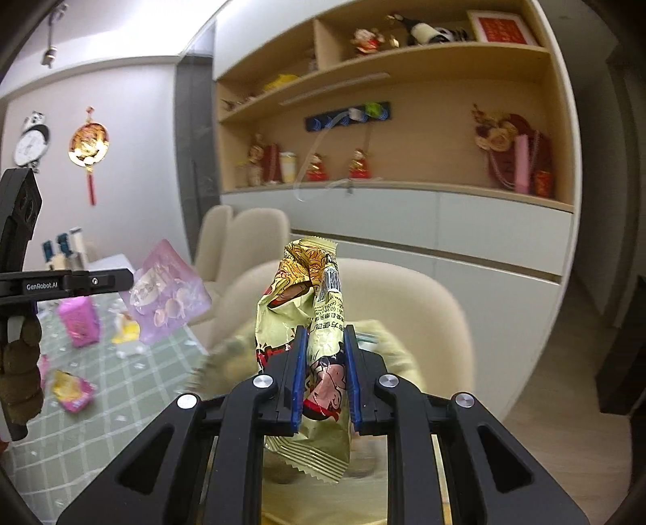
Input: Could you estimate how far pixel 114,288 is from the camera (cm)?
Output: The camera is 15.6 cm from pixel 114,288.
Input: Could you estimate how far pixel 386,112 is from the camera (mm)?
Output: Somewhere near 886 mm.
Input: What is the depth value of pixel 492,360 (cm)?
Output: About 65.1 cm.
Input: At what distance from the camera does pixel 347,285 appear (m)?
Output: Roughly 0.318 m.
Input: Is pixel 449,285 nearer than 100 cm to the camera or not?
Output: yes
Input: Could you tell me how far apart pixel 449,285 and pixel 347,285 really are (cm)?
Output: Roughly 51.5 cm.
